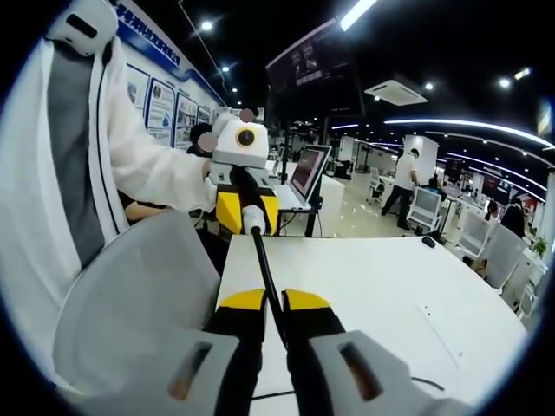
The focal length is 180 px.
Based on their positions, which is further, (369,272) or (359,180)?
(359,180)

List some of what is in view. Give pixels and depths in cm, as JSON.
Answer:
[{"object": "monitor", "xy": [310, 173], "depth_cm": 74.0}]

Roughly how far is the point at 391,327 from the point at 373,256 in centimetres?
36.9

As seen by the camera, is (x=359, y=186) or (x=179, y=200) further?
(x=359, y=186)

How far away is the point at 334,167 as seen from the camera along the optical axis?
17.740 feet

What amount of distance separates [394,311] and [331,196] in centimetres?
180.7

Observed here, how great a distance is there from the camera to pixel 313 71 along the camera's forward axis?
0.535 metres

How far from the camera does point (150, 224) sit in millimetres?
296

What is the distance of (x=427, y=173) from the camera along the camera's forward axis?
13.909 feet

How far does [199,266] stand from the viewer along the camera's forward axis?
0.417 meters

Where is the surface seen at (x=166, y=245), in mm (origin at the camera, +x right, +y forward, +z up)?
(-228, 327, -76)

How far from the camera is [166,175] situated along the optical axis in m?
0.295

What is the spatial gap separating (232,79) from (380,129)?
4.502 meters

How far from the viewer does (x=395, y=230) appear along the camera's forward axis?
2860 mm

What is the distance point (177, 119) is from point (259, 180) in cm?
273.1

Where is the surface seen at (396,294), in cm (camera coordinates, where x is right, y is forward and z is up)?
(38.1, 44.4, -27.1)

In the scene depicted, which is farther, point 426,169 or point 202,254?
point 426,169

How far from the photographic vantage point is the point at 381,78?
2010 millimetres
